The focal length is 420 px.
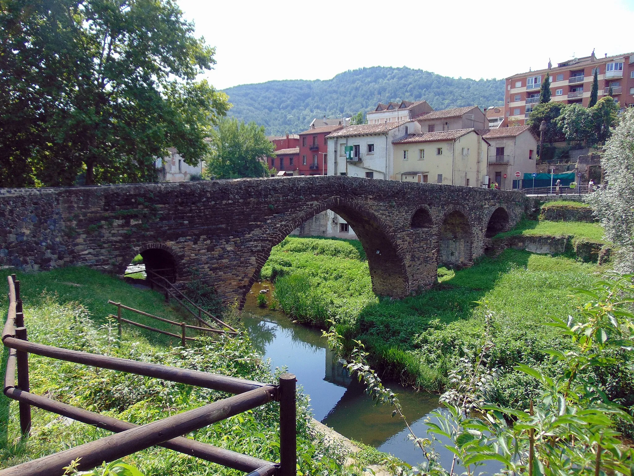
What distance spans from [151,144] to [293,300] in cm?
836

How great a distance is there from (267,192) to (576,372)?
9645mm

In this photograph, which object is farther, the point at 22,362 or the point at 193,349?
the point at 193,349

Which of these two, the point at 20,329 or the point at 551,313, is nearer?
the point at 20,329

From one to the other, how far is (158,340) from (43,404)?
5.67 metres

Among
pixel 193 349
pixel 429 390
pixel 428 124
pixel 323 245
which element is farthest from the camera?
pixel 428 124

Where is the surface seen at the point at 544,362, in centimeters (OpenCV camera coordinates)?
(574, 314, 1070)

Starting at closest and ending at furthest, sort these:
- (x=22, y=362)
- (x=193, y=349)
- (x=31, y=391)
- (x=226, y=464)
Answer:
(x=226, y=464) < (x=22, y=362) < (x=31, y=391) < (x=193, y=349)

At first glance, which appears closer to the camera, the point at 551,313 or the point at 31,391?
the point at 31,391

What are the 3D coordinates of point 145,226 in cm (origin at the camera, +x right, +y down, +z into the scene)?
(-389, -26, 963)

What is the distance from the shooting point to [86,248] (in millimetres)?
8977

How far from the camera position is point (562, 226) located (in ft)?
77.6

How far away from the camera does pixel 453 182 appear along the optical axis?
29.0m

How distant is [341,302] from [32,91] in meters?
12.3

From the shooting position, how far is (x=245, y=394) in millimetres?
1800

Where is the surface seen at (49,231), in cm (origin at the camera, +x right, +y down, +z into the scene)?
(-537, -13, 851)

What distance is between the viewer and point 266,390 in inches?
71.2

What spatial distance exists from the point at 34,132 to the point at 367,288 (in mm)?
13678

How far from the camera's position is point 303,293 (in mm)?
18391

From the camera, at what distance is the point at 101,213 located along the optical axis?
911 cm

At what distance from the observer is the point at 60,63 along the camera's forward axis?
11688 mm

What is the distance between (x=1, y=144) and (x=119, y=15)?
4945 millimetres

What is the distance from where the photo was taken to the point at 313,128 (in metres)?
45.3
